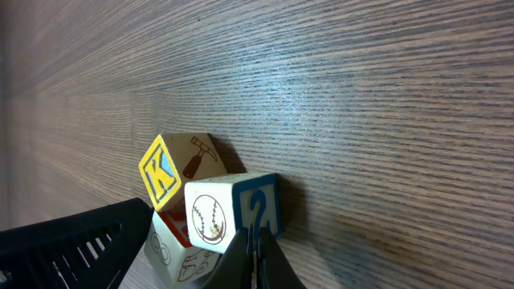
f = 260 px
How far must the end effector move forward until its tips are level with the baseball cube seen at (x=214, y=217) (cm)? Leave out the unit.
1.0
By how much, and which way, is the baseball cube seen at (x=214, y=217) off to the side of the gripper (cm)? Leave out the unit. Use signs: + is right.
-1.6
